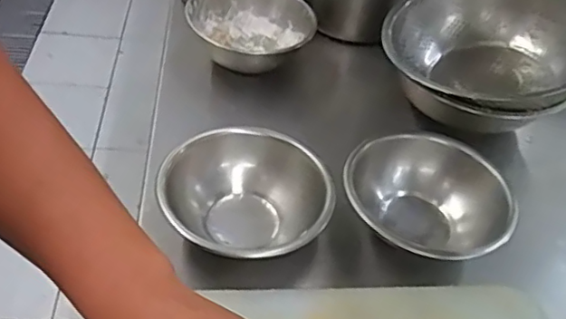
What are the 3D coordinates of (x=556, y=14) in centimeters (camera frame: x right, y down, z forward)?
(32.0, -16.9, 72.3)

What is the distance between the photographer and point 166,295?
0.298 m

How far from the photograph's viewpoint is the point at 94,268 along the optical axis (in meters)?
0.311

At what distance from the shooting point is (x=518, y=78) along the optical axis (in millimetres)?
737

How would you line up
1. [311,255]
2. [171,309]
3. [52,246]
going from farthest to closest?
[311,255]
[52,246]
[171,309]

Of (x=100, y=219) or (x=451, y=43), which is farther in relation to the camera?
(x=451, y=43)

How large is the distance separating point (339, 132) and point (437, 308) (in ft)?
1.172

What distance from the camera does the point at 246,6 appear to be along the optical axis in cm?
77.7

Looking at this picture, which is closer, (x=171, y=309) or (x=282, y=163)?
(x=171, y=309)

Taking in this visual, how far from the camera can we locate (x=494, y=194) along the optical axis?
56.6cm

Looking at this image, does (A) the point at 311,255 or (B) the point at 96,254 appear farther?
(A) the point at 311,255

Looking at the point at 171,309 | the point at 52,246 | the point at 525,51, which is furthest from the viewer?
the point at 525,51

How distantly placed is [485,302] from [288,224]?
0.185m

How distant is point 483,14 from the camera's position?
745mm

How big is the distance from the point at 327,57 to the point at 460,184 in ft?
0.923

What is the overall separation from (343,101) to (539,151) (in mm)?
243

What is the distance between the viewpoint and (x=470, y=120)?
26.53 inches

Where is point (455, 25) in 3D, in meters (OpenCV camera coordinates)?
(0.212, -0.164, 0.749)

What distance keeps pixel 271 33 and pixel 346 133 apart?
16.4 cm

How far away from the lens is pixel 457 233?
22.16 inches

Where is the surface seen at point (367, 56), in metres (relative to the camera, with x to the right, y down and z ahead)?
(0.109, -0.133, 0.785)

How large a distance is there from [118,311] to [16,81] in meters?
0.157

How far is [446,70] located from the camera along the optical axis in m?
0.758
